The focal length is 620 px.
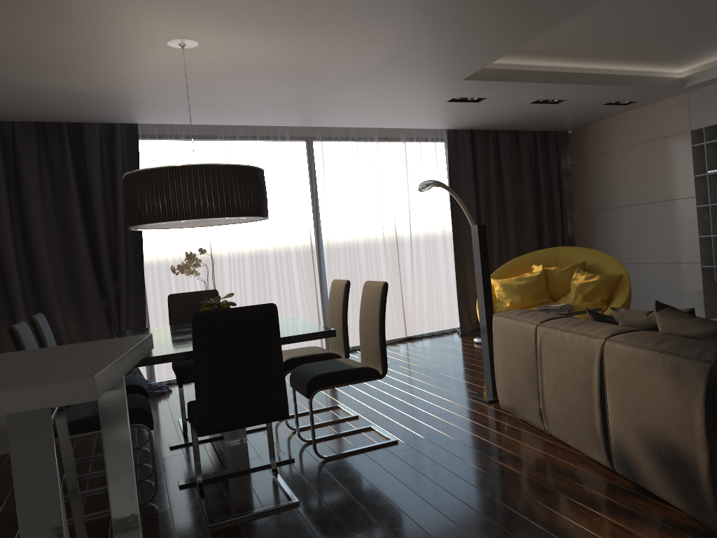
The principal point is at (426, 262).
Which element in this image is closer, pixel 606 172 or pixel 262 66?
pixel 262 66

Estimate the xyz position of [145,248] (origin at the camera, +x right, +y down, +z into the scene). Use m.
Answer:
(-2.76, -0.14, 6.06)

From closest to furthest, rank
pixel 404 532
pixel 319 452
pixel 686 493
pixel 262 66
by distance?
pixel 686 493, pixel 404 532, pixel 319 452, pixel 262 66

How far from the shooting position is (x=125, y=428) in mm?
1607

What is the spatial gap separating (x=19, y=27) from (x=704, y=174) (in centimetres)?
594

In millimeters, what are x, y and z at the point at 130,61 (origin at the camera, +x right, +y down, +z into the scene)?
(-1892, -1286, 3944)

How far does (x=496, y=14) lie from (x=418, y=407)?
268 cm

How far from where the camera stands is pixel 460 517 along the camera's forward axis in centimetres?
262

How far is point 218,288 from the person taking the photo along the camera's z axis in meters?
6.40

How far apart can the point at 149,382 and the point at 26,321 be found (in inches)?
45.0

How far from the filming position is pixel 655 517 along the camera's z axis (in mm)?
2458

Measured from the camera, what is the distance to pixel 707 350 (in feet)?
7.54

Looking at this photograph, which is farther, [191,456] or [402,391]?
[402,391]

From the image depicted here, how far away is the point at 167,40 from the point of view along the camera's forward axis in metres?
3.63

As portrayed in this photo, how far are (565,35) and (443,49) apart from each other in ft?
3.76

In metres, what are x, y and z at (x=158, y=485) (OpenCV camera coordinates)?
(-1.45, 1.20, 3.33)

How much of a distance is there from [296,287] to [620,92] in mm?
3981

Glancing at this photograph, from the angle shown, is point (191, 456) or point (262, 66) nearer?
point (191, 456)

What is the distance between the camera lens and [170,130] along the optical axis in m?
6.21

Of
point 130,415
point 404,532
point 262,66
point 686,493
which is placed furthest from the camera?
point 262,66

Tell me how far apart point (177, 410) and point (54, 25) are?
9.92 feet

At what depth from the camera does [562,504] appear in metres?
2.65

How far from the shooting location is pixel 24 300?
17.6ft
